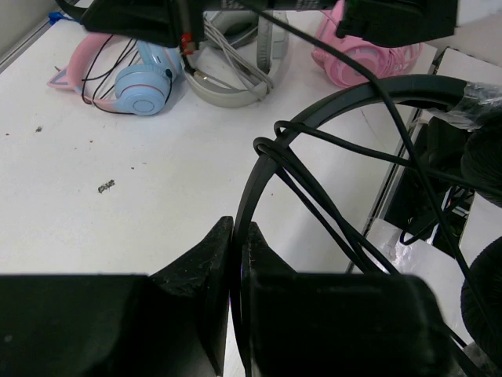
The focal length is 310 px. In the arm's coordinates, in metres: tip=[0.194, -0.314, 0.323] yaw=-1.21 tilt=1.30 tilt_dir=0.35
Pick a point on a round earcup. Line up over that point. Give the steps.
Round earcup: at (142, 86)
Spot straight below the gripper: (238, 225)
Offset right in the picture: about -0.156 m
Offset up in the picture: about 0.292 m
Picture right, in the arm's axes = (cos(yaw), sin(yaw)) = (cos(-1.21), sin(-1.21)) = (0.353, -0.936)
Picture up, in the arm's axes = (-sin(yaw), cos(yaw)) = (0.936, 0.353)
Move = offset right * picture right + offset up * picture up = -0.156 * (0.353, -0.936) + 0.292 * (0.936, 0.353) = (0.218, 0.249) m
Goal = tip + move = (0.194, -0.314) + (0.218, 0.249) = (0.412, -0.065) m
Length of the move = sqrt(0.218^2 + 0.249^2) = 0.331 m
Lined up to begin with (within 0.02 m)? 0.331 >= 0.02, so no
